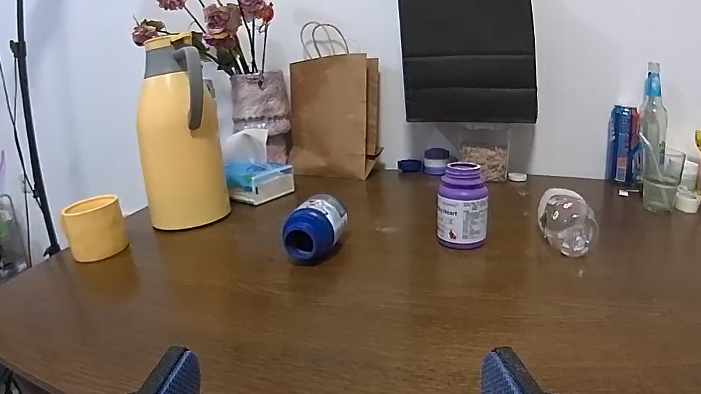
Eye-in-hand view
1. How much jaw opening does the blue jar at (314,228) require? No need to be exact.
My estimate is 6 cm.
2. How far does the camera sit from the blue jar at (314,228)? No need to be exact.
That's 48 cm.
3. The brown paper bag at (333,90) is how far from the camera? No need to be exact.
Roughly 86 cm from the viewpoint.
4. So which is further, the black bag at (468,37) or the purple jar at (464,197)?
The black bag is the farther one.
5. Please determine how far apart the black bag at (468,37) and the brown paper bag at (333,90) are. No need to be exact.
Estimated: 31 cm.
